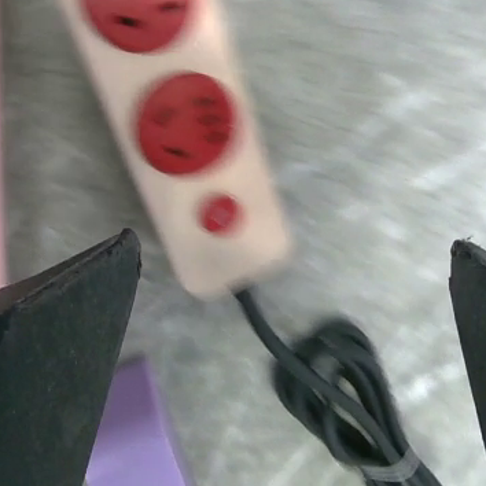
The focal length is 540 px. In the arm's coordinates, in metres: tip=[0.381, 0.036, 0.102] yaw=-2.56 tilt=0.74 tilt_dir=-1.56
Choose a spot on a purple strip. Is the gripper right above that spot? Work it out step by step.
Purple strip: at (135, 467)
Where the gripper would land: (230, 194)
Gap right in the image: about -0.043 m
Gap up in the image: about -0.097 m
Image right, in the arm's axes = (cos(yaw), sin(yaw)) = (cos(-2.56), sin(-2.56)) = (-0.836, -0.549)
Image up, in the arm's axes = (-sin(yaw), cos(yaw)) = (0.549, -0.836)
Move = gap right * image right + gap up * image up = -0.043 * (-0.836, -0.549) + (-0.097) * (0.549, -0.836) = (-0.017, 0.105) m
Target = tip + move = (0.381, 0.036) + (-0.017, 0.105) = (0.364, 0.141) m
Distance to move = sqrt((-0.017)^2 + 0.105^2) = 0.106 m
Lined up (within 0.02 m)? 0.106 >= 0.02, so no
